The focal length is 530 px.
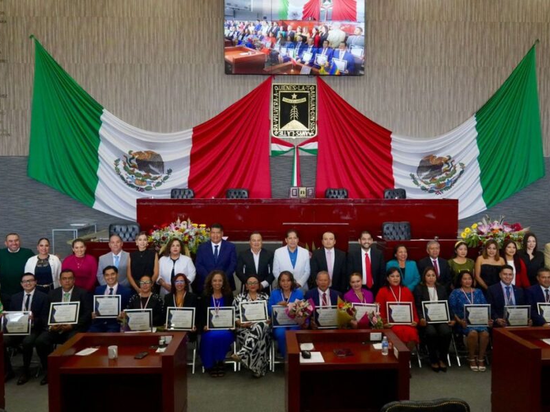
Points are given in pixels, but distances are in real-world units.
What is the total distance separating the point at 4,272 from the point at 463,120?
29.8 feet

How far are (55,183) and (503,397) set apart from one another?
9375 millimetres

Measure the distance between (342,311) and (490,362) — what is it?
6.76 ft

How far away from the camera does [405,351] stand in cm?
395

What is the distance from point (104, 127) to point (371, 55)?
18.9 feet

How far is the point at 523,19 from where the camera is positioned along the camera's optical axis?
11.0 metres

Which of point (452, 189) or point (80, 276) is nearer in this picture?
point (80, 276)

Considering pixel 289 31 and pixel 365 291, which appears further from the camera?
pixel 289 31

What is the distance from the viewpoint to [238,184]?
10952 millimetres

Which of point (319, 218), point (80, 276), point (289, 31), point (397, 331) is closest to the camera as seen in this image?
point (397, 331)

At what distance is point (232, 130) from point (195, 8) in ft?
8.69

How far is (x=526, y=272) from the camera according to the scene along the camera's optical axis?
671 centimetres

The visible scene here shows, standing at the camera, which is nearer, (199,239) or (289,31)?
(199,239)

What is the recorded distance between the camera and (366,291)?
6.10 m

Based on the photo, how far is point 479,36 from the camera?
11.1 metres

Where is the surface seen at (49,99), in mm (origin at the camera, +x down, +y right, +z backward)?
(-2173, -4585, -10860)

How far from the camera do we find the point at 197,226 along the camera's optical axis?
324 inches

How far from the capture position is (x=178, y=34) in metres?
11.0

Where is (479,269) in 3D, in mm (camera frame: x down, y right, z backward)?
(807, 2596, -6602)

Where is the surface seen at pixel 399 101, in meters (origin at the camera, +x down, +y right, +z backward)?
(-2.24, 2.65, -11.18)

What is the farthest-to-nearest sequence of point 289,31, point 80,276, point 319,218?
point 289,31 → point 319,218 → point 80,276

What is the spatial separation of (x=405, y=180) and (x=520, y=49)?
3.72 meters

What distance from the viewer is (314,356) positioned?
4179 mm
